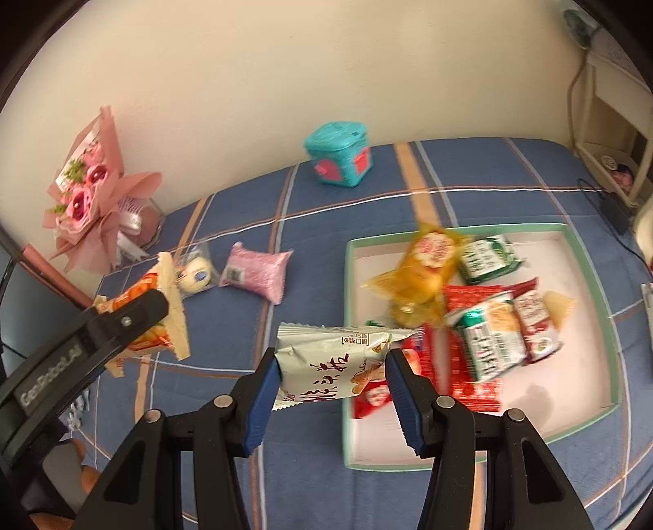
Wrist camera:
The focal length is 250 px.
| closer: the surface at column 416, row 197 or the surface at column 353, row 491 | the surface at column 353, row 491 |
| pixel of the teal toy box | column 338, row 155 |
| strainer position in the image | not in frame |
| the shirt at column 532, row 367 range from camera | can't see any shirt |
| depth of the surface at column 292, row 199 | 15.2 inches |
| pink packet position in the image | column 256, row 270 |
